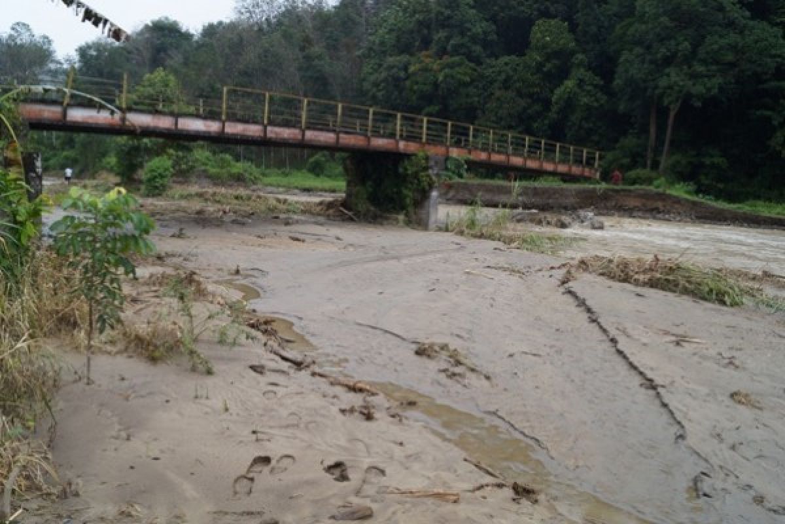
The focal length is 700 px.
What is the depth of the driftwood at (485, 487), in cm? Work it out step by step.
Opposite edges: (467, 490), (508, 484)
Actual span ≈ 28.0 cm
Span in pixels = √((508 − 467)² + (490 − 484)²) = 41 px
Distance = focal length × actual span / span in pixels = 700 × 28.0 / 41 = 478.0 cm
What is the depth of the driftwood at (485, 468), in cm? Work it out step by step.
Opposite edges: (465, 457), (501, 480)
Actual span ≈ 30.5 cm
Span in pixels = √((501 − 465)² + (480 − 457)²) = 43 px
Distance = focal length × actual span / span in pixels = 700 × 30.5 / 43 = 496.5 cm
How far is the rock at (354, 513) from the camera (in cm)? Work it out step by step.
Opposite edges: (329, 516), (374, 513)
Actual span ≈ 25.6 cm
Span in pixels = √((374 − 329)² + (516 − 513)²) = 45 px
Distance = focal length × actual span / span in pixels = 700 × 25.6 / 45 = 398.2 cm
